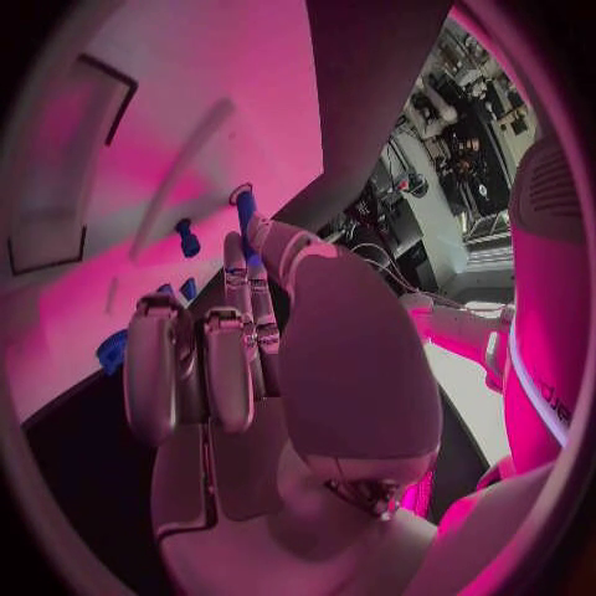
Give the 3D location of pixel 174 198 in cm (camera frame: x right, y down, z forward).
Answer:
(-7.1, -4.7, 7.8)

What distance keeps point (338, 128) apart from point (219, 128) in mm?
124

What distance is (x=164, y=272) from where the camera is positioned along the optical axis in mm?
130

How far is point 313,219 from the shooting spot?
39.5 cm

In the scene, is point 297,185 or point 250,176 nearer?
point 250,176

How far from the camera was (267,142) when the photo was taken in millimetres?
98

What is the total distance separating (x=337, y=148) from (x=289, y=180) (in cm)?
6.9

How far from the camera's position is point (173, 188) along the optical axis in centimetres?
7.2

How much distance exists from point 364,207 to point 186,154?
63.5cm

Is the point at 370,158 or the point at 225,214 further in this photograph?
the point at 370,158

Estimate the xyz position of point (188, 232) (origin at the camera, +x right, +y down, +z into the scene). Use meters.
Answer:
(-0.075, -0.036, 0.101)

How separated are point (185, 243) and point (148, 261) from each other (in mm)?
40

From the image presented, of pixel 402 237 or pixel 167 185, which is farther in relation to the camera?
pixel 402 237

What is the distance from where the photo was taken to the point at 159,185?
6.5 centimetres

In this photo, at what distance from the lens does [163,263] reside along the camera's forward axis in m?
0.118

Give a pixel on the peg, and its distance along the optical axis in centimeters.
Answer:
[245, 212], 11.6 centimeters

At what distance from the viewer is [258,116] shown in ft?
0.247

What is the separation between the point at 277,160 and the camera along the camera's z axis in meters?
0.124
